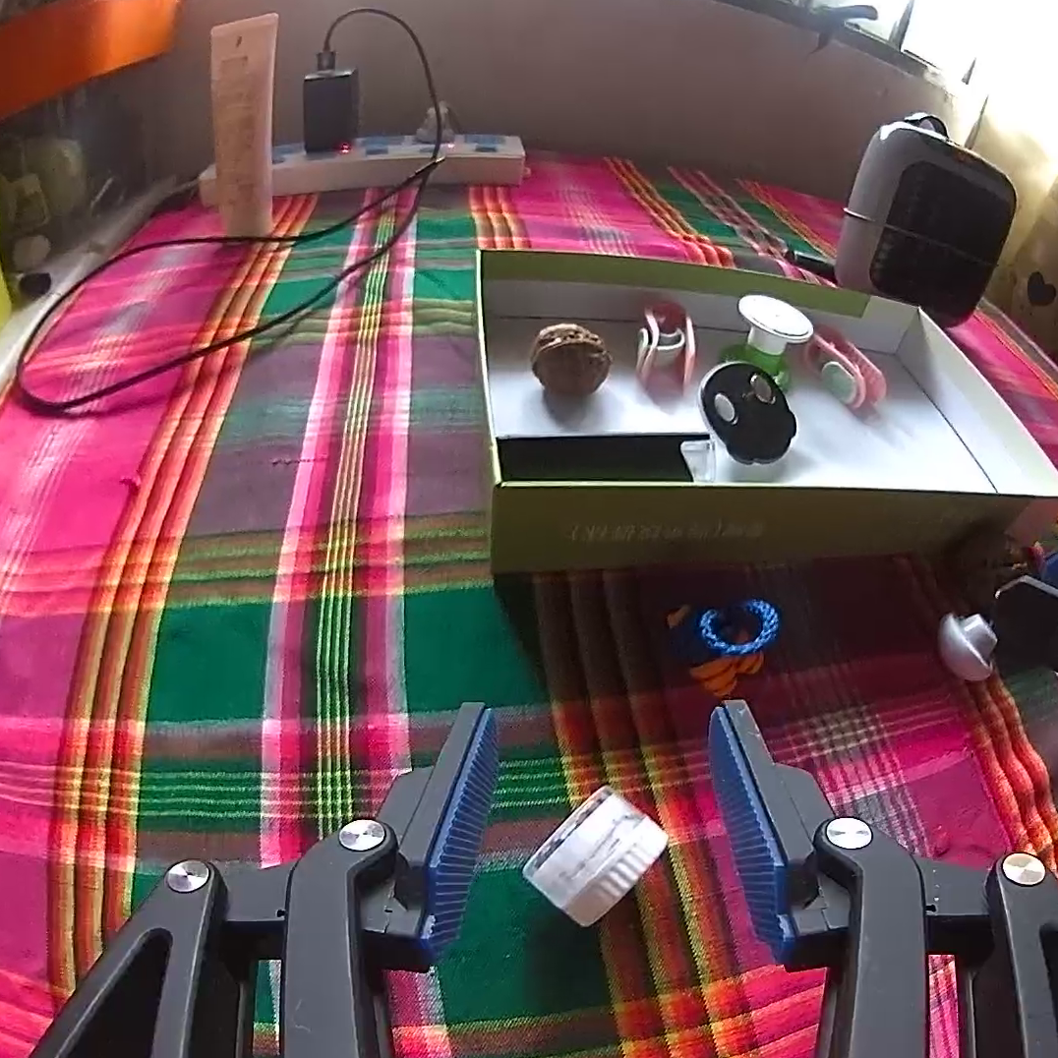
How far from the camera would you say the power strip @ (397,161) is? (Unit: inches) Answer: Roughly 13.8 in.
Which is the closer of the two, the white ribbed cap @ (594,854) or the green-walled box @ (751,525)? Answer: The white ribbed cap.
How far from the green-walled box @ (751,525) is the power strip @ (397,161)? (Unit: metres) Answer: Roughly 0.383 m.
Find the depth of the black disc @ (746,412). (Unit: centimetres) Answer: Roughly 21.2 cm.
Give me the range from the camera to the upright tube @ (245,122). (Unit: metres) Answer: Roughly 0.231 m.
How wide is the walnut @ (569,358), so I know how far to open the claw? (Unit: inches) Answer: Roughly 1.1 in.
